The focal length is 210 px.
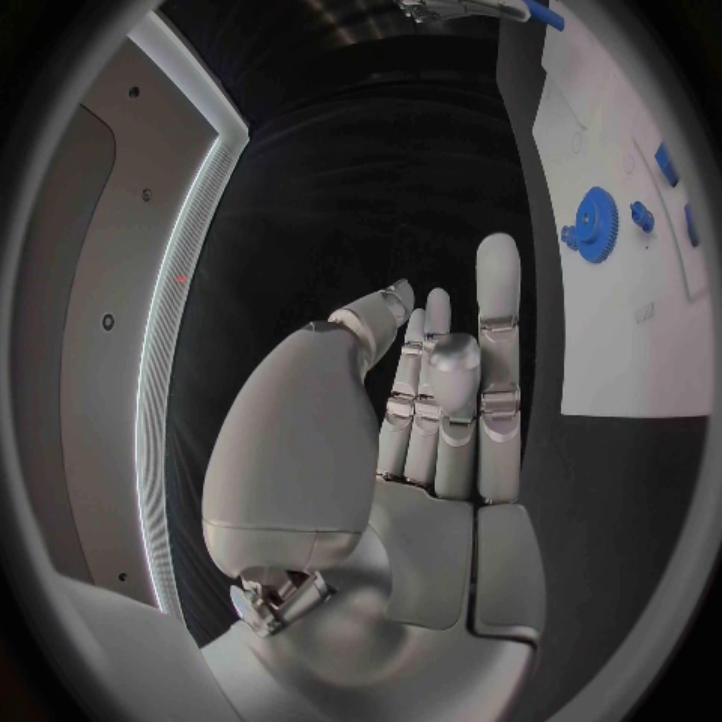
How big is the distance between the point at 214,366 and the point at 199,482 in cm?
52.2

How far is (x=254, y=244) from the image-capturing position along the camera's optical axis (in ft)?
2.799

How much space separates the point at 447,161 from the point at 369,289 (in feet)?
1.668

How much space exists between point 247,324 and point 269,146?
1038 mm

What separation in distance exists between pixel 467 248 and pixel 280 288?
0.676 metres

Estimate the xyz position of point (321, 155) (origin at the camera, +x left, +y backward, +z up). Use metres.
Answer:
(0.211, -0.798, 0.810)

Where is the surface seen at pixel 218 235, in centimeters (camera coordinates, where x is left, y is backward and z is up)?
(92.0, -101.3, 64.5)

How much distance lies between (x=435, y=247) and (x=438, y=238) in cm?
2.9

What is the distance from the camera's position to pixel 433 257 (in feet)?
1.885

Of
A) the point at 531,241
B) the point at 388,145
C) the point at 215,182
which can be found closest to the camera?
the point at 531,241

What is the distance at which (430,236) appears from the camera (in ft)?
1.916

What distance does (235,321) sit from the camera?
0.828 meters

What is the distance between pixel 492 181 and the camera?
52.4 centimetres

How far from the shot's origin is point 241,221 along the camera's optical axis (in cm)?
93.6

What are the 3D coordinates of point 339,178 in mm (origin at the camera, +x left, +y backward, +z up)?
(106, -736, 626)

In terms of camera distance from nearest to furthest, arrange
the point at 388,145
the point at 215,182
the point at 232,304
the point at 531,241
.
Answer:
the point at 531,241, the point at 388,145, the point at 232,304, the point at 215,182

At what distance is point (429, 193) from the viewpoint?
600 mm

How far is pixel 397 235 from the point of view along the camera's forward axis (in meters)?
0.621

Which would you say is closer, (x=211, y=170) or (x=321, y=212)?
(x=321, y=212)

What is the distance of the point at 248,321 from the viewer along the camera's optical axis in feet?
2.607

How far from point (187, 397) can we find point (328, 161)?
1.270 meters

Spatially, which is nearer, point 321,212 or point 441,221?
point 441,221

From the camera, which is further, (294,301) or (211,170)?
(211,170)
